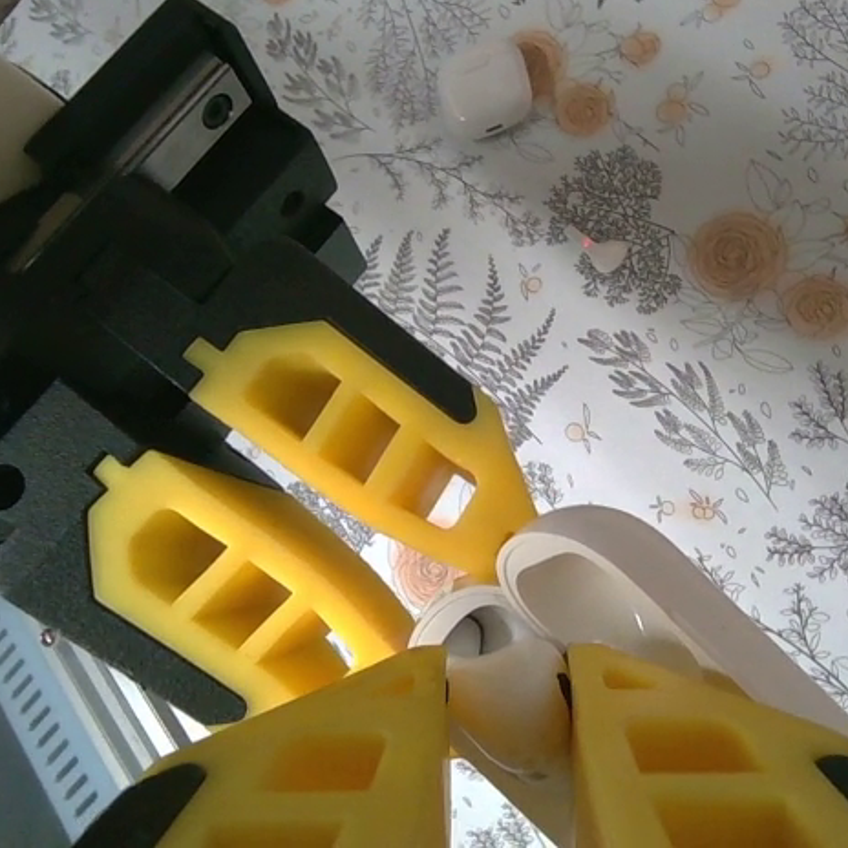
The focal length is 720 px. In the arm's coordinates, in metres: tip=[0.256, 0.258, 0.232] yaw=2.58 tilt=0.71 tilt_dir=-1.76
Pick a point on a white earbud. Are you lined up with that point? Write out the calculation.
White earbud: at (527, 700)
Spot straight below the gripper: (507, 680)
Offset right in the image ~ 0.003 m
Offset up in the image ~ -0.001 m
Image right, in the arm's axes = (cos(yaw), sin(yaw)) = (cos(2.58), sin(2.58)) = (-0.846, 0.533)
Image up, in the arm's axes = (-sin(yaw), cos(yaw)) = (-0.533, -0.846)
Move = offset right * image right + offset up * image up = 0.003 * (-0.846, 0.533) + (-0.001) * (-0.533, -0.846) = (-0.002, 0.002) m
Target = tip + move = (0.256, 0.258) + (-0.002, 0.002) = (0.254, 0.260) m
Length of the move = sqrt((-0.002)**2 + 0.002**2) = 0.003 m
Lined up (within 0.02 m)? 0.003 < 0.02, so yes
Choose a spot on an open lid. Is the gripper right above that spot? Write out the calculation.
Open lid: at (677, 611)
Spot straight below the gripper: (507, 680)
Offset right in the image ~ 0.022 m
Offset up in the image ~ 0.009 m
Image right, in the arm's axes = (cos(yaw), sin(yaw)) = (cos(2.58), sin(2.58)) = (-0.846, 0.533)
Image up, in the arm's axes = (-sin(yaw), cos(yaw)) = (-0.533, -0.846)
Move = offset right * image right + offset up * image up = 0.022 * (-0.846, 0.533) + 0.009 * (-0.533, -0.846) = (-0.023, 0.004) m
Target = tip + move = (0.256, 0.258) + (-0.023, 0.004) = (0.233, 0.262) m
Length of the move = sqrt((-0.023)**2 + 0.004**2) = 0.023 m
Lined up (within 0.02 m)? 0.023 >= 0.02, so no
